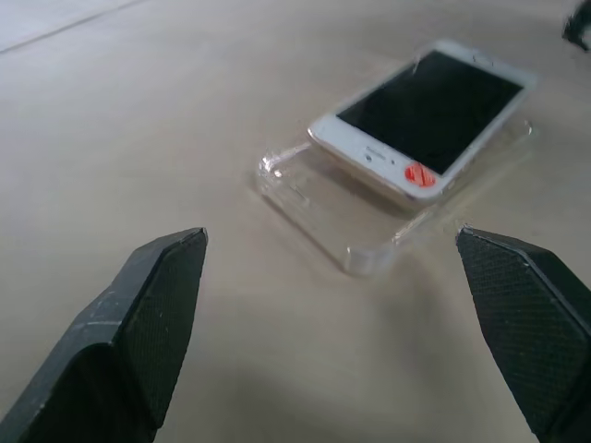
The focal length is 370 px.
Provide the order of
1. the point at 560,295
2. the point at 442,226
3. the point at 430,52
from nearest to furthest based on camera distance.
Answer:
the point at 560,295 → the point at 442,226 → the point at 430,52

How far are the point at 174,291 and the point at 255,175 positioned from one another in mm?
81

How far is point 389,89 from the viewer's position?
0.170 meters

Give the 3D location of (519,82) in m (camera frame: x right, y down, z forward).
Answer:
(0.110, -0.069, 0.177)

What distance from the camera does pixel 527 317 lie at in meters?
0.070

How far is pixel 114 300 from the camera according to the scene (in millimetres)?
63

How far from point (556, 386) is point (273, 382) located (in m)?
0.060

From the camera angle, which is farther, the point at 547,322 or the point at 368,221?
the point at 368,221

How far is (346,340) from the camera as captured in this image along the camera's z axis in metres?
0.105

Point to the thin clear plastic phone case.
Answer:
[319,197]

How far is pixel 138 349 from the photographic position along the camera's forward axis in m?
0.061

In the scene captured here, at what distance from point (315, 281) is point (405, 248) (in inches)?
1.36

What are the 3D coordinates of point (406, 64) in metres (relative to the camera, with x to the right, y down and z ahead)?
(0.057, -0.082, 0.186)

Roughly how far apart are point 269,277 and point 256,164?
55 millimetres

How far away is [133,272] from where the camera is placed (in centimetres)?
6.9

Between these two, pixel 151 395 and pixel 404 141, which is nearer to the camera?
pixel 151 395

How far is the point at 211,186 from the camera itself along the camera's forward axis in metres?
0.144

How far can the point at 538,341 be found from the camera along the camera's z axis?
66 mm
